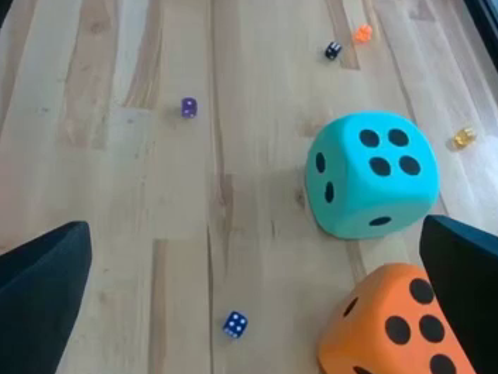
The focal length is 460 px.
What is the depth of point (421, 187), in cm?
33.9
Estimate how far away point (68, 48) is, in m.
0.448
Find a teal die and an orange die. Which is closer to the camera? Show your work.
Teal die: pixel (371, 160), depth ≈ 34.3 cm
Orange die: pixel (392, 360), depth ≈ 26.7 cm
Comparison: 26.7 < 34.3
Closer to the camera: orange die
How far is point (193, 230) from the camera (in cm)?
37.3
